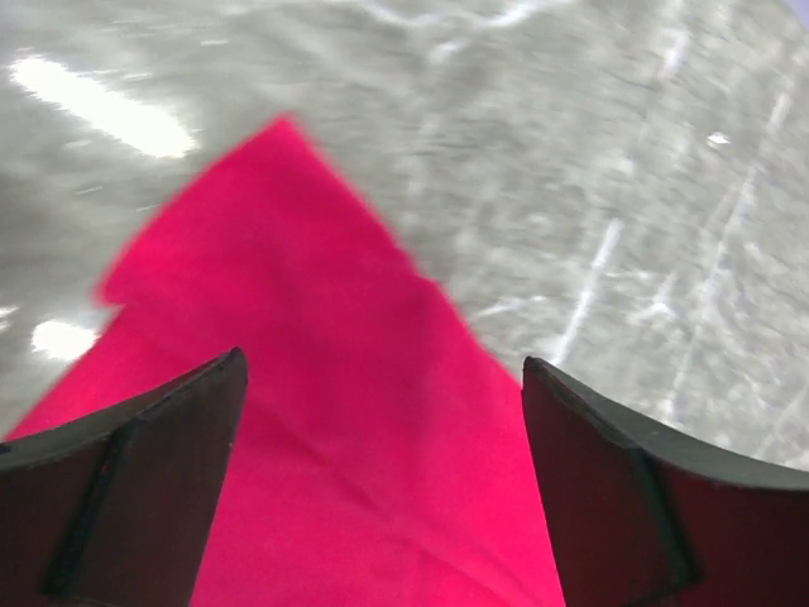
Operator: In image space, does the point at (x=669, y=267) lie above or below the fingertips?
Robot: above
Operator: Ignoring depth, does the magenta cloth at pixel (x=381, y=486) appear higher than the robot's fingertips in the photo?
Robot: no
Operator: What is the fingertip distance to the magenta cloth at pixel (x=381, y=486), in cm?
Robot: roughly 13.8 cm
